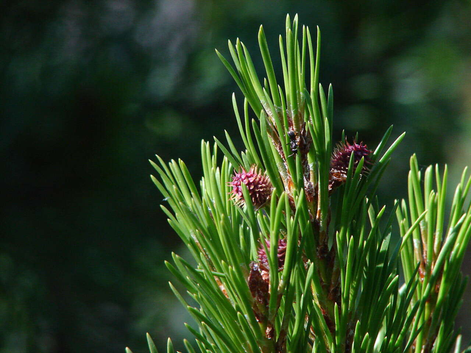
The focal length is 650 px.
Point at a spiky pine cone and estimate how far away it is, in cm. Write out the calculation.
Pixel: (344, 161)
Edge pixels: (329, 182), (365, 144)
Size in the image = √((365 - 329)² + (182 - 144)²) = 52 px
Actual size ≈ 1.1 cm
Distance = focal length · actual size / size in the image = 650 · 1.1 / 52 = 13.8 cm
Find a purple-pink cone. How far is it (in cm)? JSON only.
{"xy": [253, 186], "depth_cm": 13.5}
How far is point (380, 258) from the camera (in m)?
0.146
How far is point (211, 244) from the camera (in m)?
0.132
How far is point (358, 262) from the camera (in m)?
0.139
